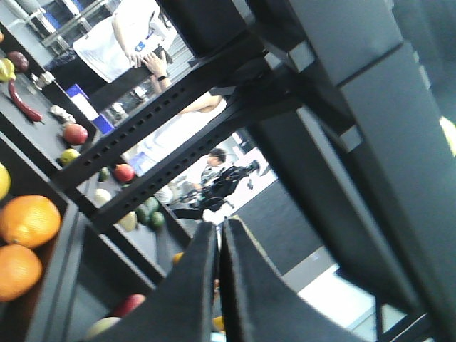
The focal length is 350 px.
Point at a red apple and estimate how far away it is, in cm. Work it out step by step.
Location: (124, 172)
Opposite edges: (113, 172), (134, 172)
Span in pixels = 134 - 113 = 21 px
True span ~ 8.7 cm
Depth = focal length * true span / span in pixels = 350 * 8.7 / 21 = 145.0 cm
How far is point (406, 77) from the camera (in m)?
0.464
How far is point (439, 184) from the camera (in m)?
0.537
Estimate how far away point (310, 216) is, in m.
1.489
